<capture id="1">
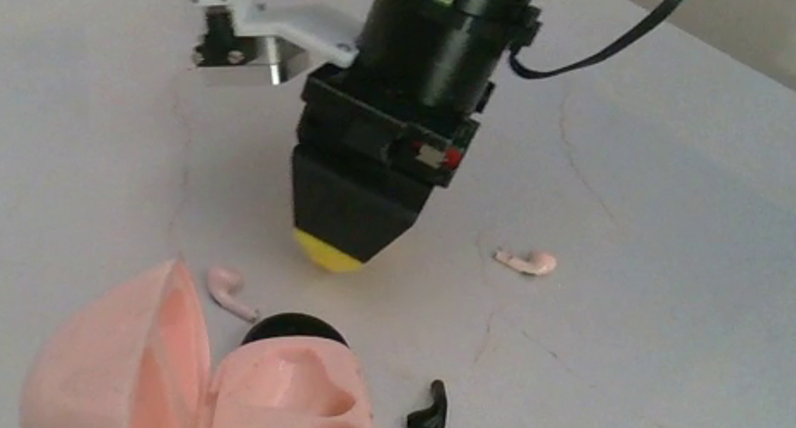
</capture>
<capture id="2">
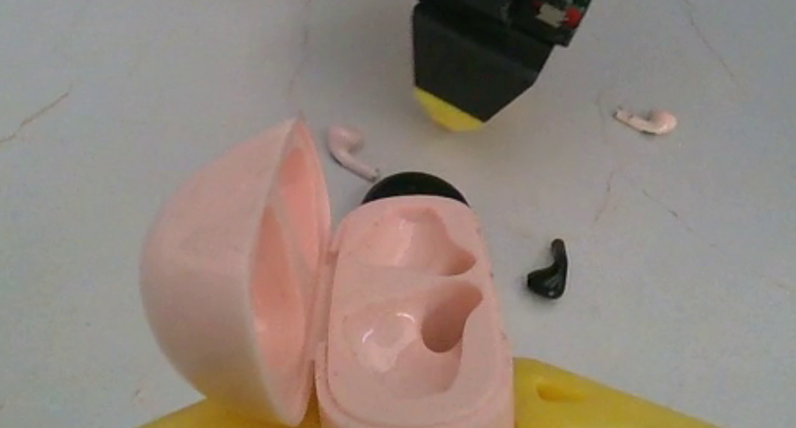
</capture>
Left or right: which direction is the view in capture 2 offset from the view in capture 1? left
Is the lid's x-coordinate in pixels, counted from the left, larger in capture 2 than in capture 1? yes
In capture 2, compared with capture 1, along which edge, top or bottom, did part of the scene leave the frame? top
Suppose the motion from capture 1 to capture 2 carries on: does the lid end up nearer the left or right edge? right
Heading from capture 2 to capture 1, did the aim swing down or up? up
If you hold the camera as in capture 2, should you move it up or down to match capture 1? up
